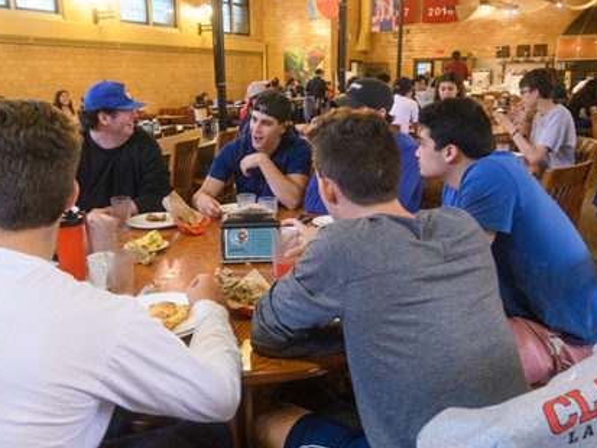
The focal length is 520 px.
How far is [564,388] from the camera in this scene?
822 mm

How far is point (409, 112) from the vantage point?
20.3 ft

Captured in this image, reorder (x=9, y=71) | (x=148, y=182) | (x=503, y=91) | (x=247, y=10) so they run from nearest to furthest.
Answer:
(x=148, y=182) < (x=9, y=71) < (x=503, y=91) < (x=247, y=10)

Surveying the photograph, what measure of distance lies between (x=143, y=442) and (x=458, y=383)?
0.81 m

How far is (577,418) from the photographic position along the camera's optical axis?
80 cm

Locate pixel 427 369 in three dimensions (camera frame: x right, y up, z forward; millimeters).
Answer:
(268, -304, 1125)

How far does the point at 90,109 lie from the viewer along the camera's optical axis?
9.43ft

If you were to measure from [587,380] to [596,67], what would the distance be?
52.1 feet

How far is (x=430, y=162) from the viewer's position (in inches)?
80.4

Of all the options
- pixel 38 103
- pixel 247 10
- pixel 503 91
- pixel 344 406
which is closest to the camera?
pixel 38 103

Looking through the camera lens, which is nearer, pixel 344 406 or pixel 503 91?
pixel 344 406

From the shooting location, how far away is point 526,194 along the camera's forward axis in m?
1.80

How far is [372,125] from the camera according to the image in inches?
55.1

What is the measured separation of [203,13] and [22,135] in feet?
40.8

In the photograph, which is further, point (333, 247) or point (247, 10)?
point (247, 10)

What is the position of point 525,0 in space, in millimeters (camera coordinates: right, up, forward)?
(6336, 6273, 14826)

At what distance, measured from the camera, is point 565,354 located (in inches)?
69.7

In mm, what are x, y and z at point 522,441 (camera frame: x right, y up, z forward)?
(305, -297, 744)

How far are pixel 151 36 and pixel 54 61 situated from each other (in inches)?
99.7

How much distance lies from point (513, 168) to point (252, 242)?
37.3 inches

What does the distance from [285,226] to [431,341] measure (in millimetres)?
1118

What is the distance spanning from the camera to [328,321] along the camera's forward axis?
48.7 inches

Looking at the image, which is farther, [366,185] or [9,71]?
[9,71]
